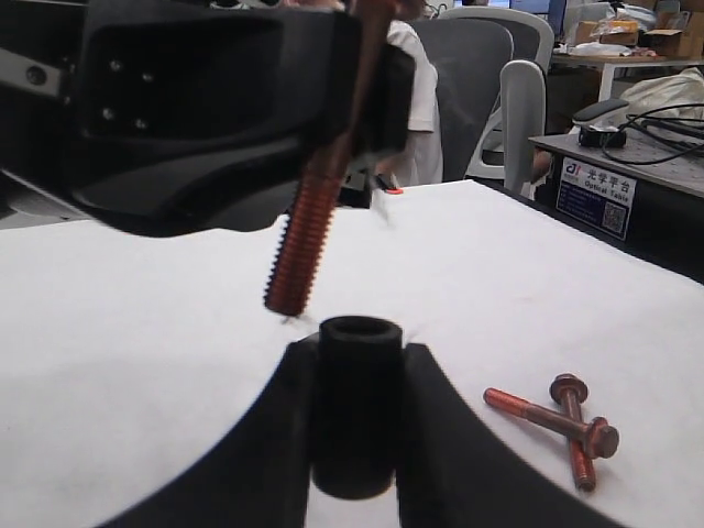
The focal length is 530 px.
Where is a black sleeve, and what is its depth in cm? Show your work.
Pixel: (360, 418)
Endpoints: (354, 500), (360, 316)
Size in the image = sqrt((360 - 354)^2 + (500 - 316)^2) = 184 px
Actual size: about 3.6 cm
Distance = focal length * actual size / size in the image = 530 * 3.6 / 184 = 10.4 cm
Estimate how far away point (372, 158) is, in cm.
10.7
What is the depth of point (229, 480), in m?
0.067
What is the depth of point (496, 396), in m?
0.303
